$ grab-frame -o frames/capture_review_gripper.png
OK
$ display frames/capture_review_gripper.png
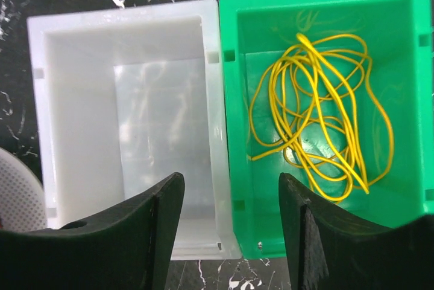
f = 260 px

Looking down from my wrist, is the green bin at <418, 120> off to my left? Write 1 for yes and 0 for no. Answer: 0
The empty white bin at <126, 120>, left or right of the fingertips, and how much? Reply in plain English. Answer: I need to move sideways to line up with the empty white bin at <126, 120>, and the move is 9.9 centimetres to the left.
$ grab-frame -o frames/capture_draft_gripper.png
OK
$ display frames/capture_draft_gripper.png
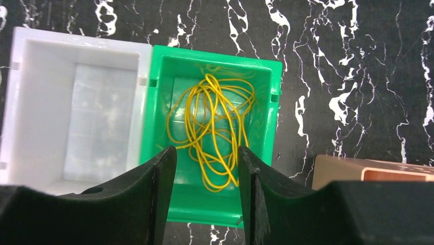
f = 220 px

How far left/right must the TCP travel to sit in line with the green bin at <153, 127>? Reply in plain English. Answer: In the left-right direction, the green bin at <153, 127> is displaced from the claw by 4.9 centimetres to the left.
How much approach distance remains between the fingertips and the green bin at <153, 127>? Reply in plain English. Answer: In the gripper's forward direction, the gap from the tips to the green bin at <153, 127> measures 4.5 centimetres.
